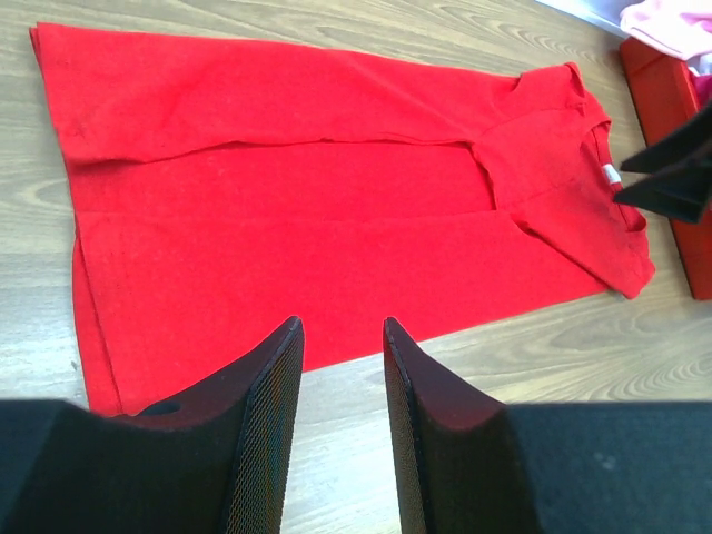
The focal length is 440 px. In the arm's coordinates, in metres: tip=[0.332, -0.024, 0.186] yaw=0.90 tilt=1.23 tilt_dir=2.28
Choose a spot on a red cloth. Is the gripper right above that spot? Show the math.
Red cloth: at (258, 183)
Going straight down, the gripper lands at: (234, 368)
Offset right in the image ≈ 0.005 m
Offset up in the image ≈ 0.138 m
Image right, in the arm's axes = (cos(yaw), sin(yaw)) = (cos(0.90), sin(0.90)) = (0.622, 0.783)
Image up, in the arm's axes = (-sin(yaw), cos(yaw)) = (-0.783, 0.622)
Move = offset right · image right + offset up · image up = 0.005 · (0.622, 0.783) + 0.138 · (-0.783, 0.622) = (-0.105, 0.090) m
Target = tip + move = (0.332, -0.024) + (-0.105, 0.090) = (0.227, 0.066) m
Distance to move = √((-0.105)² + 0.090²) = 0.138 m
Lined up (within 0.02 m)? 0.138 ≥ 0.02, so no
